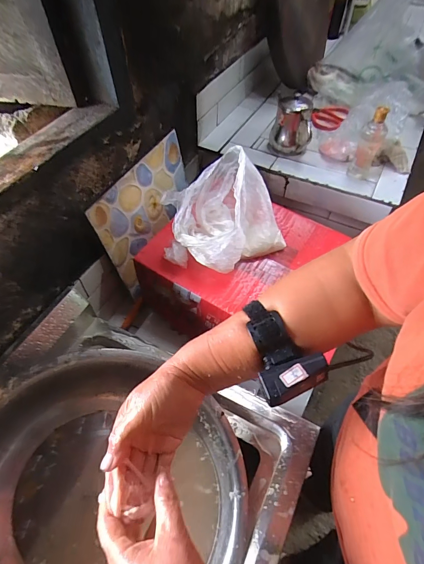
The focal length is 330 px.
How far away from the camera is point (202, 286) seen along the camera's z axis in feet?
2.00

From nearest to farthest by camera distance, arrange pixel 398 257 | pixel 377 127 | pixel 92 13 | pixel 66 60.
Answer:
1. pixel 398 257
2. pixel 92 13
3. pixel 66 60
4. pixel 377 127

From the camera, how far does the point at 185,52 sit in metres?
0.67

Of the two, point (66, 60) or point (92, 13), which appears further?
point (66, 60)

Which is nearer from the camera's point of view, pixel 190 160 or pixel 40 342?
pixel 40 342

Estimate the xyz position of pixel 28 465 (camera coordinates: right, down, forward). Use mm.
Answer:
(-286, 287, 497)

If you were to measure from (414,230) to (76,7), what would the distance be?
53.5 cm

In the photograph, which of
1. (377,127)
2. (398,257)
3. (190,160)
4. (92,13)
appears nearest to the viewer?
(398,257)

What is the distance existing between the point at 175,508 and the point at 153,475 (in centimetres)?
5.6

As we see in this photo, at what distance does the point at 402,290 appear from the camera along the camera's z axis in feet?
0.90

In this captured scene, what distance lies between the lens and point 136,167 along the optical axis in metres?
0.65

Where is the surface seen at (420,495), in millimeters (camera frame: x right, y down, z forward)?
(139, 142, 211)

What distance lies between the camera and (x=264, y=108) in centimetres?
99.5

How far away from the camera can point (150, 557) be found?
0.854 feet

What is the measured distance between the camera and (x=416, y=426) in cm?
21.4

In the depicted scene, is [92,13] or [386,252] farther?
[92,13]

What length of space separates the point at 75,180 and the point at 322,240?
1.591ft

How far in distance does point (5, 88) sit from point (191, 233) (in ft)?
1.29

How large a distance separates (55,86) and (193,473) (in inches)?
26.26

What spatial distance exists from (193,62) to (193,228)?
1.257ft

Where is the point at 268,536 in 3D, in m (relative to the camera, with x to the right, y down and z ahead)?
(0.079, 0.359, 0.442)

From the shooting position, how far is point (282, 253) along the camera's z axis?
669mm

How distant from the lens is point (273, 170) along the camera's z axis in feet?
2.60
